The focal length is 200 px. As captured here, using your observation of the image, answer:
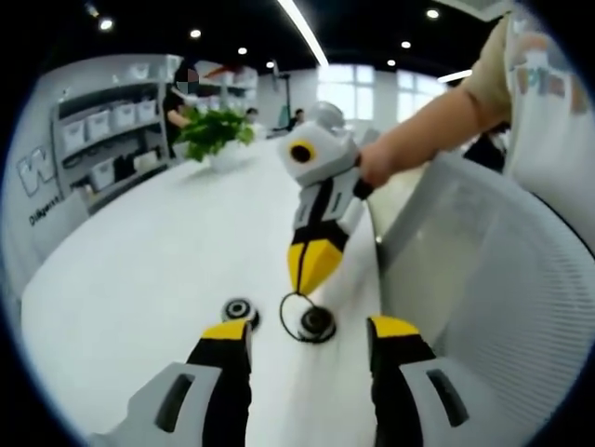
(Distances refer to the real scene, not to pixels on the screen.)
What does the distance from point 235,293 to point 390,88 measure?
5289 millimetres

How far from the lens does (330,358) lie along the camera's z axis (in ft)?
0.556

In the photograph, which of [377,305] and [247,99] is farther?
[247,99]

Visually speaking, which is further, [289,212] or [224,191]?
[224,191]

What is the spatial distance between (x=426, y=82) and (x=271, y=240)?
5.585 m

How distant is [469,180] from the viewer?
0.575 feet

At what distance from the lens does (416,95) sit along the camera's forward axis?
11.463ft

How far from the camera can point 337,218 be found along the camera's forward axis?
169mm

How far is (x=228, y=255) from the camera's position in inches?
12.27

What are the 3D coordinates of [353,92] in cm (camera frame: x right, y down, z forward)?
(117.5, -326.9, 386.1)

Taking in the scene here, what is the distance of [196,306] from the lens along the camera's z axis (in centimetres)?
22.1

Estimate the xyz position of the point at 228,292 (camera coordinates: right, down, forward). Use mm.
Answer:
(-104, 87, 245)

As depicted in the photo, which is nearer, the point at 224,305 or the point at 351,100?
the point at 224,305

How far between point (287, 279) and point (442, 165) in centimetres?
27.1

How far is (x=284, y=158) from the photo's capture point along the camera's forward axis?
202 millimetres

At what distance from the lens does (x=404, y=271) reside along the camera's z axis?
263 mm

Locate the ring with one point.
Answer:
(284, 318)

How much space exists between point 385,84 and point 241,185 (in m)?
4.965
